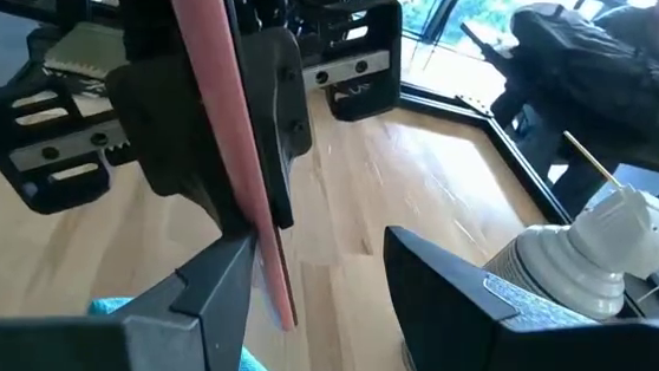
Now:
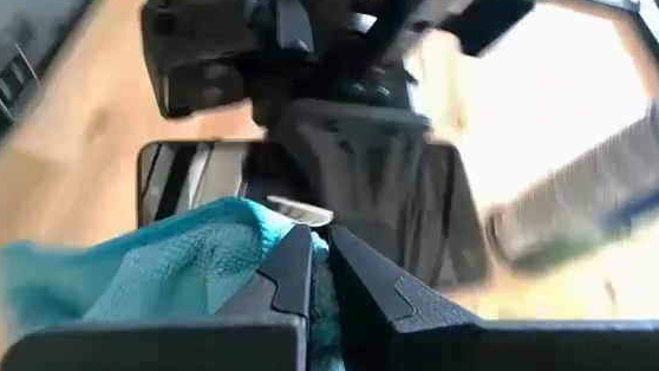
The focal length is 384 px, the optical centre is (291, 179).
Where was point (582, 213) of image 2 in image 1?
hidden
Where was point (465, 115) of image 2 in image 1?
[368, 238]
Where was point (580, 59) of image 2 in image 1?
[456, 175]
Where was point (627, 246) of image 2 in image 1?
hidden
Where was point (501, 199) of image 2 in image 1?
hidden
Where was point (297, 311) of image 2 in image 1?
on the gripper
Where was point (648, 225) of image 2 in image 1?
hidden
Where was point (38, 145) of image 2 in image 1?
out of view
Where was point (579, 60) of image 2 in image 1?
[455, 176]
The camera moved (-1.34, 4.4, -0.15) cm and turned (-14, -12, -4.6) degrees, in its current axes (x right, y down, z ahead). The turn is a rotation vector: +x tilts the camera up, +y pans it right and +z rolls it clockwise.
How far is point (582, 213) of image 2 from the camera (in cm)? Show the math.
In image 1: hidden, so can't triangulate
Depth ≈ 25.8 cm
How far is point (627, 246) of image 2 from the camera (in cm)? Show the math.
In image 1: hidden, so can't triangulate
Depth ≈ 35.5 cm
